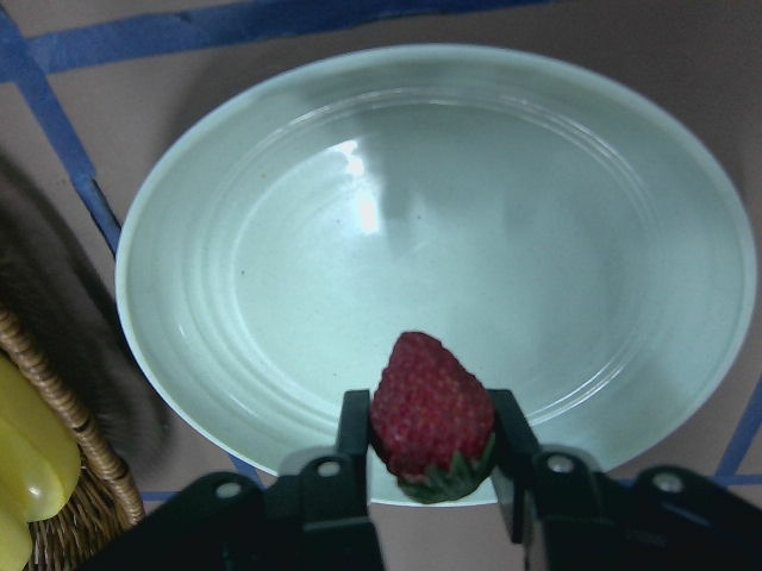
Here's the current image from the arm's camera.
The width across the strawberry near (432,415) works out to 1.1 inches.
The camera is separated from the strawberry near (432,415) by 5.1 inches.
